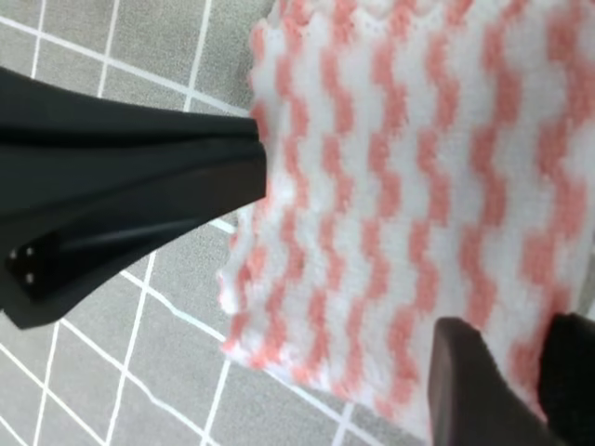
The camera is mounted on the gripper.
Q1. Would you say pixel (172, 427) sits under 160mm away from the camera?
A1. No.

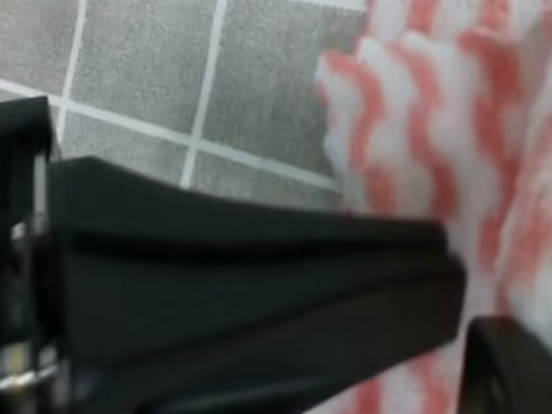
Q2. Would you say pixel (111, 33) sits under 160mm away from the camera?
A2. No.

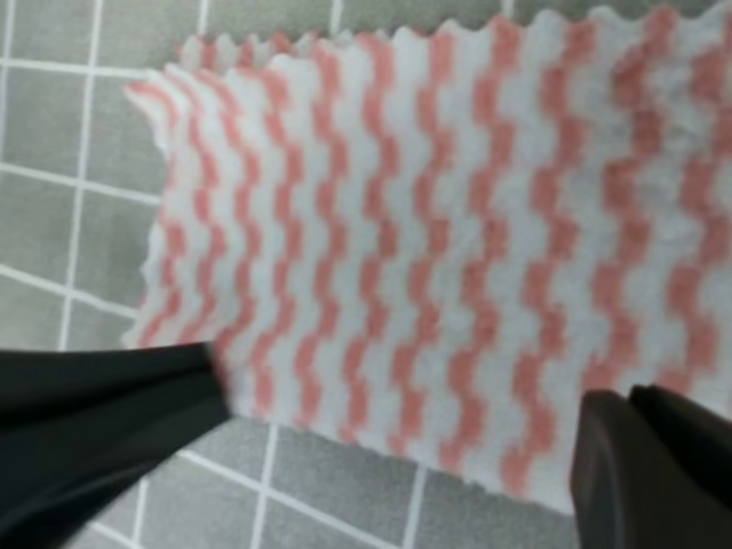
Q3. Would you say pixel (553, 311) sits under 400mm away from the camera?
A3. Yes.

